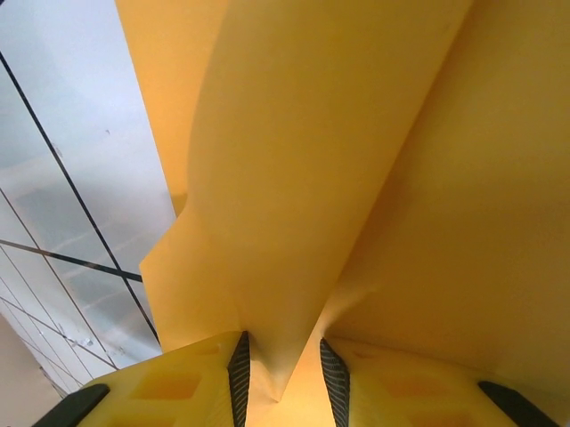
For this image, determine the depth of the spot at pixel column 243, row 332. Roughly 8.9 centimetres.
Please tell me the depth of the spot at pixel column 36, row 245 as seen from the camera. Approximately 20.9 centimetres.
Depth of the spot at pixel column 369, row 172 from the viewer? I'd say 5.9 centimetres.
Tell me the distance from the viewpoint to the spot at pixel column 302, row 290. Its depth is about 8.2 centimetres.
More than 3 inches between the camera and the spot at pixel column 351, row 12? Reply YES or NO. NO
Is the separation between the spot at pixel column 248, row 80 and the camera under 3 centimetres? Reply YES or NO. NO
